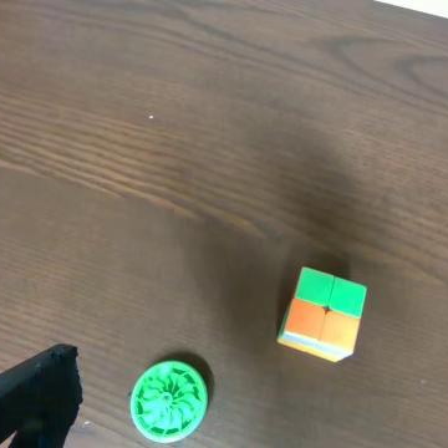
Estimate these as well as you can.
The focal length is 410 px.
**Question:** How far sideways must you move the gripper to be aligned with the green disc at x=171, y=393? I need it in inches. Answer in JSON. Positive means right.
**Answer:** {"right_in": -2.6}

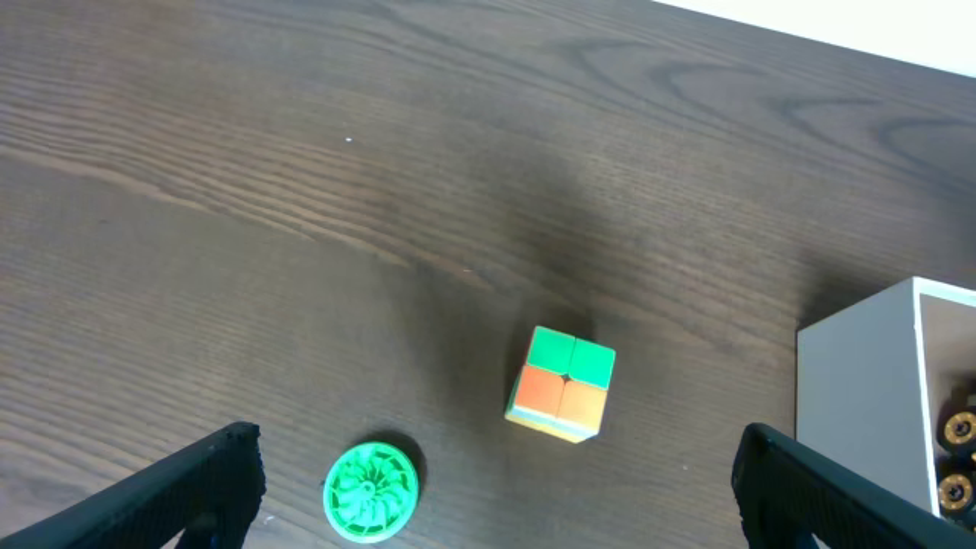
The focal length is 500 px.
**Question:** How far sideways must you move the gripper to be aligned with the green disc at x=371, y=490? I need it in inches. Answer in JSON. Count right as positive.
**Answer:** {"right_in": -2.6}

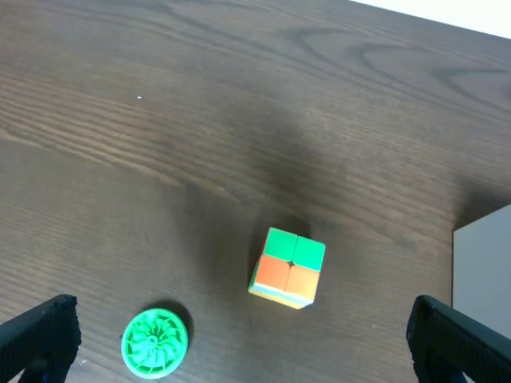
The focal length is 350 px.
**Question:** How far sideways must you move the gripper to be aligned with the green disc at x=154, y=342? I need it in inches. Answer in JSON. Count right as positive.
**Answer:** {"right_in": -2.6}

